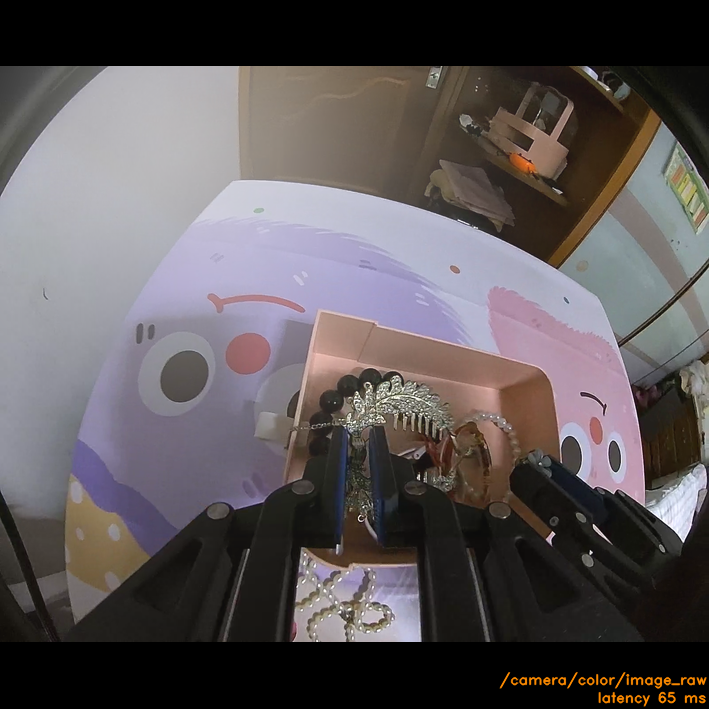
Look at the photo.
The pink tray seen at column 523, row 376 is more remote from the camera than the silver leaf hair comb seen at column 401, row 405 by 5.4cm.
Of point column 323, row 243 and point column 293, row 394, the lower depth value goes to point column 293, row 394.
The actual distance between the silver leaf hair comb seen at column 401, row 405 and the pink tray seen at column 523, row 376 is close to 12.2cm.
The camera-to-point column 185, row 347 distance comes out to 17.8cm.
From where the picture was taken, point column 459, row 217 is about 83.2cm away.
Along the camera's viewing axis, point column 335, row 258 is 24.2cm out.
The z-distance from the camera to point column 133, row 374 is 15.9cm.
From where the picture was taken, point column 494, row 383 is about 19.9cm away.
